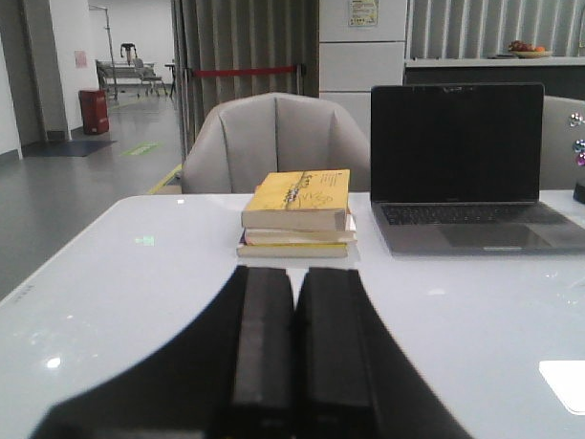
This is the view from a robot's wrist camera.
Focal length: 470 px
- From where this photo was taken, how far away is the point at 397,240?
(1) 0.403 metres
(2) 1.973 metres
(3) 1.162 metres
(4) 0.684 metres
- 4
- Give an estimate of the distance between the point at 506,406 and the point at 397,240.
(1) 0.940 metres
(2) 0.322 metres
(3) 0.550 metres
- 2
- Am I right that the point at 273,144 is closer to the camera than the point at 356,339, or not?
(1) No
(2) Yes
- 1
